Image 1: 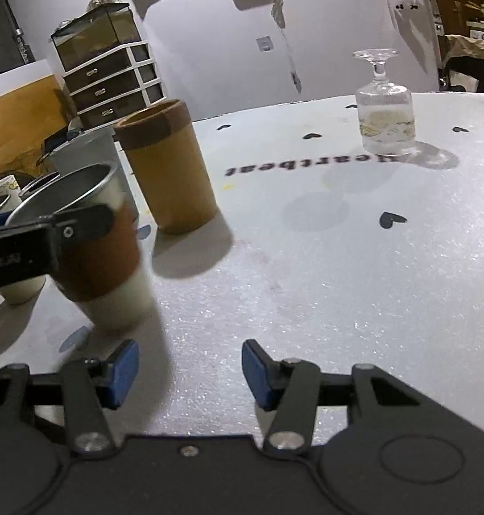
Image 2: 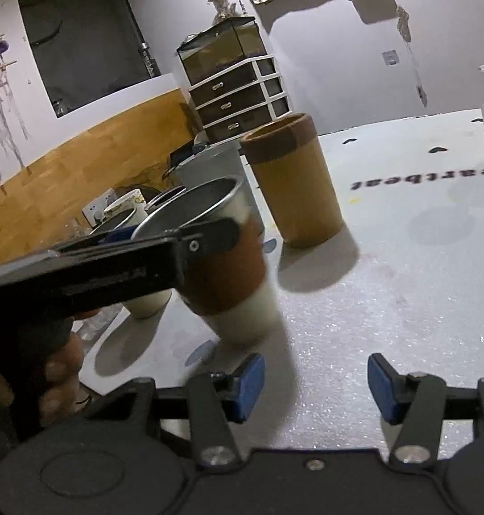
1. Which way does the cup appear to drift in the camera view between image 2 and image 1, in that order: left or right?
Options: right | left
left
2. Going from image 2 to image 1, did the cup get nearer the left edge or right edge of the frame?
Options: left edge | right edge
left edge
